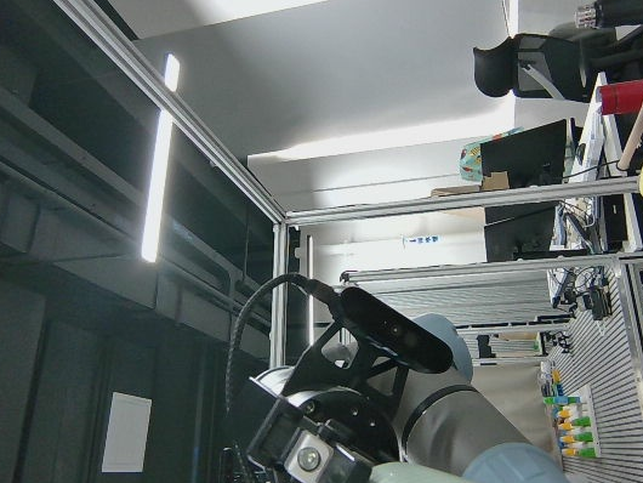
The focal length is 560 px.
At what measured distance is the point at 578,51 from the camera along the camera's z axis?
276.0 centimetres

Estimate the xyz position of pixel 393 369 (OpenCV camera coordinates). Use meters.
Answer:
(0.051, 0.090, 0.393)

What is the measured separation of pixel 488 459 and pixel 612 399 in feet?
6.808

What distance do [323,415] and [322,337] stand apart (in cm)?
7.1

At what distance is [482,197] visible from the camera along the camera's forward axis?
140.7cm

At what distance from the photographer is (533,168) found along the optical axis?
7.209 feet

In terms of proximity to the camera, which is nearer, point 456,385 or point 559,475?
point 559,475

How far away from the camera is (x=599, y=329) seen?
220.0cm

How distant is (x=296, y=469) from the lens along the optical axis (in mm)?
226

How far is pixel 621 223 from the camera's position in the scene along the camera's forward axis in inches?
77.87

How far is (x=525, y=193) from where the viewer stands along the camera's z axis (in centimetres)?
137.9

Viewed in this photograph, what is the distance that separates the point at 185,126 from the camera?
1049 mm

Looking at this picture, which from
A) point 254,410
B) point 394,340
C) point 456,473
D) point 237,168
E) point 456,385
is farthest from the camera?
point 237,168

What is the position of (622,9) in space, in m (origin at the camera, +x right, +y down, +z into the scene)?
(0.698, -0.538, 1.272)

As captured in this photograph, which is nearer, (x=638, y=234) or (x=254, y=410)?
(x=254, y=410)

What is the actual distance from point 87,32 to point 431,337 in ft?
2.257

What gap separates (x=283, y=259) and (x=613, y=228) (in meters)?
1.229

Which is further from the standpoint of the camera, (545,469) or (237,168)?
(237,168)

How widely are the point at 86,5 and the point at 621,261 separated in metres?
1.766

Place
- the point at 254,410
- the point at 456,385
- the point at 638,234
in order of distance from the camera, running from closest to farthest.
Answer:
the point at 254,410 → the point at 456,385 → the point at 638,234

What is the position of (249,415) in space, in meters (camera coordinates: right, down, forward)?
(-0.034, 0.082, 0.265)

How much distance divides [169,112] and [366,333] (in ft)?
2.509

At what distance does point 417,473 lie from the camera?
0.199 meters
